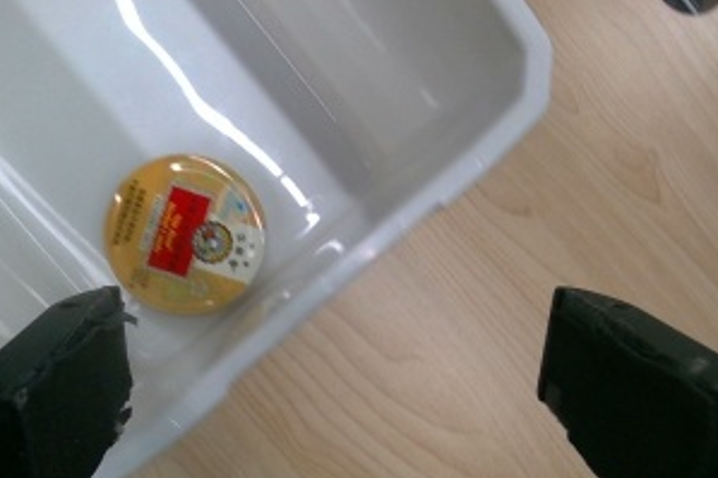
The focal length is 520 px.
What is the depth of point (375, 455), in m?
0.262
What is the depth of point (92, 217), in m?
0.245
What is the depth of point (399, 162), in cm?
26.3
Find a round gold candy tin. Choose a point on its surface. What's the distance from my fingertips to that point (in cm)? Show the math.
Where the fingertips would meet: pixel (332, 325), depth ~ 11.2 cm
Round gold candy tin: pixel (186, 219), depth ~ 23.6 cm
Ahead = object depth - fingertip depth = 23.6 - 11.2 = 12.4 cm
Right of the fingertips ~ -5.6 cm
Down from the fingertips ~ -3.9 cm
Distance = sqrt(ahead**2 + right**2 + down**2) = sqrt(12.4**2 + (-5.6)**2 + (-3.9)**2) = 14.2 cm
